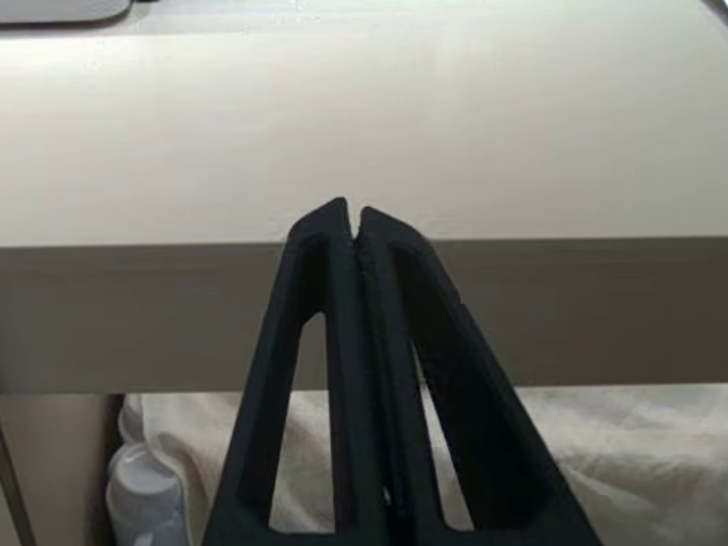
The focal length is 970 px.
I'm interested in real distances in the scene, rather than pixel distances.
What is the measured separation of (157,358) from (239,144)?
118 millimetres

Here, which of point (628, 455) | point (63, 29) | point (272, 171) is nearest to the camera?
point (272, 171)

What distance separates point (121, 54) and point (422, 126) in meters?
0.19

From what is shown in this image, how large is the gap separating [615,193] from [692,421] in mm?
369

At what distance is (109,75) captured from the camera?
21.69 inches

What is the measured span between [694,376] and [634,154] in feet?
0.39

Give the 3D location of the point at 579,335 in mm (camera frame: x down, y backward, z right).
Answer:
(31, -486, 103)

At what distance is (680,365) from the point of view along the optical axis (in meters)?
0.51

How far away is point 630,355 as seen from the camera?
1.639 feet

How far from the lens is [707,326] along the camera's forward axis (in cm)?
48.7

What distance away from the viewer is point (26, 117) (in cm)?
51.3

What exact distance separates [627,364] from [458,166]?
132 millimetres

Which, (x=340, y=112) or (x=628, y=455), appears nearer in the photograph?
(x=340, y=112)

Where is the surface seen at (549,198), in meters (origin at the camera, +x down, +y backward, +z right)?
(-0.036, -0.468, 0.086)

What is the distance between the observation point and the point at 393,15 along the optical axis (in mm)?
618

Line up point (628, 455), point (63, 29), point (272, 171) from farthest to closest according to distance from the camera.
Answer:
point (628, 455)
point (63, 29)
point (272, 171)

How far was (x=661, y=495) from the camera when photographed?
763 mm

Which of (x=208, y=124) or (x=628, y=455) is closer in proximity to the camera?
(x=208, y=124)

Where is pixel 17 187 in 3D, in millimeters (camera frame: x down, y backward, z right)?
(-42, -460, -171)

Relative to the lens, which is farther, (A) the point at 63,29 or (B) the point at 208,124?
(A) the point at 63,29

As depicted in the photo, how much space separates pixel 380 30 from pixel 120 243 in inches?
9.87

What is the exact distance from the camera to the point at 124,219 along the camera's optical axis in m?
0.44

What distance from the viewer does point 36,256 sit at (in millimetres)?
429
